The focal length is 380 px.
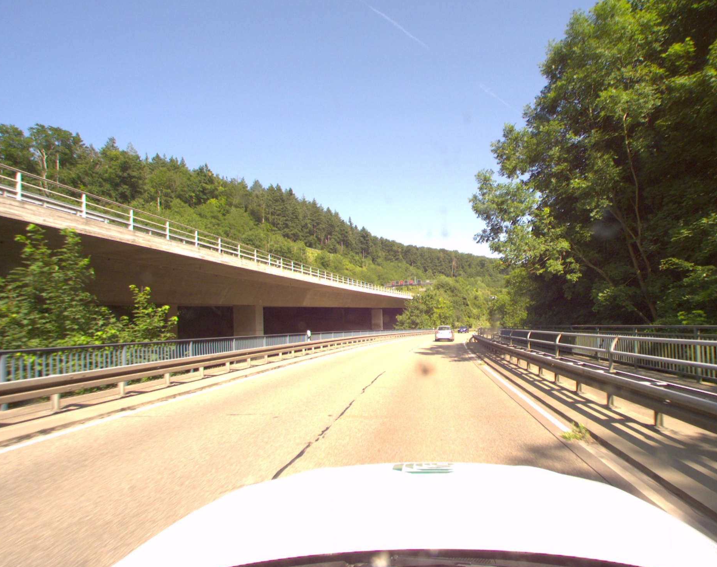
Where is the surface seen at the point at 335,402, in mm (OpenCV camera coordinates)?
(-416, 2316, 7381)

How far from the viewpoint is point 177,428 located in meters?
5.87

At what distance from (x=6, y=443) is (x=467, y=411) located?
6.36 meters

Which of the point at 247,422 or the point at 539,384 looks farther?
the point at 539,384

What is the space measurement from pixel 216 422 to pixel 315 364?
8764mm

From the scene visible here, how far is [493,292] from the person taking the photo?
2096 inches

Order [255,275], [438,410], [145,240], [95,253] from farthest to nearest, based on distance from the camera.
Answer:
1. [255,275]
2. [95,253]
3. [145,240]
4. [438,410]

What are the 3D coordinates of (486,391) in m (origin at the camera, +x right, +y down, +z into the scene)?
(2.95, 2.44, 8.11)

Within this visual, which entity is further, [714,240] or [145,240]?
[145,240]

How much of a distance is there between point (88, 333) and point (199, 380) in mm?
2772

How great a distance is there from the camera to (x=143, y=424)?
6.23 meters

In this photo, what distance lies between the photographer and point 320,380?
10.5m

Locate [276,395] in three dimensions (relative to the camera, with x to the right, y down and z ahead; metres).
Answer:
(-1.72, 2.43, 8.44)

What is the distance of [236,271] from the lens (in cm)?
3191

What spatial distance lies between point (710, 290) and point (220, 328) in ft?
266

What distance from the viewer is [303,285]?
46967mm

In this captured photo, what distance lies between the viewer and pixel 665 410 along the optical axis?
11.9ft

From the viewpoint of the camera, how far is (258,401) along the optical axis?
780cm

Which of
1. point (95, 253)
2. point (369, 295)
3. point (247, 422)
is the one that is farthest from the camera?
point (369, 295)

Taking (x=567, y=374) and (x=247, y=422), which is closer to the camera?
(x=247, y=422)

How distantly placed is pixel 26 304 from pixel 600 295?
54.8ft

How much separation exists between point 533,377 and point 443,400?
146 inches

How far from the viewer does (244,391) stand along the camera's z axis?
351 inches
